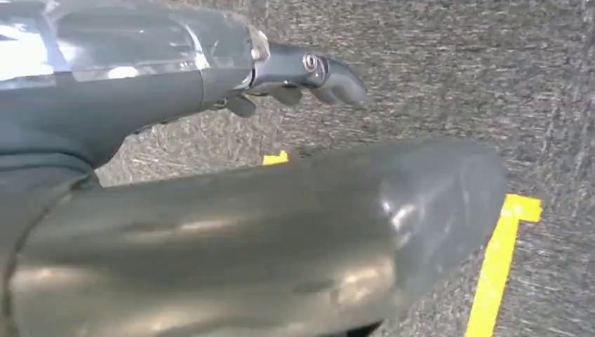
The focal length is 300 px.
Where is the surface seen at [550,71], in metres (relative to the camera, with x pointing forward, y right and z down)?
(0.496, 0.414, -0.165)

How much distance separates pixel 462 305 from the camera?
61.1 cm

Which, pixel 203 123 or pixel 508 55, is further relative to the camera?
pixel 203 123

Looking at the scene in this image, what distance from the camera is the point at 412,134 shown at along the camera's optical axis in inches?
22.86

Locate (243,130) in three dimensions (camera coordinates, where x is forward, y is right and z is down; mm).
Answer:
(688, -136, -89)

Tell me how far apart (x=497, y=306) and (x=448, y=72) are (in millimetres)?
468

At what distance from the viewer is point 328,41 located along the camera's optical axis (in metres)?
0.60

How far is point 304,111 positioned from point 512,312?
1.893ft

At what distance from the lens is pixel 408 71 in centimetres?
56.3

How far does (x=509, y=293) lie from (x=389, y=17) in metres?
0.58

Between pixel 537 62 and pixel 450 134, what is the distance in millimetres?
174

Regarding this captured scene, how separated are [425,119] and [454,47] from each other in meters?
0.13

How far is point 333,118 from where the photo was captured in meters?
0.62

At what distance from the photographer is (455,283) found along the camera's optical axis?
1.995 feet

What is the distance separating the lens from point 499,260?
574mm

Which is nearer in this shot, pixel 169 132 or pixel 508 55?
pixel 508 55

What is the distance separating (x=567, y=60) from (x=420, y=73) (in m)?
0.23

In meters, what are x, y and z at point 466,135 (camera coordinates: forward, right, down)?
(0.553, 0.303, -0.065)

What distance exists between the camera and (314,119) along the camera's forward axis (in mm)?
633

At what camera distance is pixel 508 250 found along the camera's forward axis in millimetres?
567
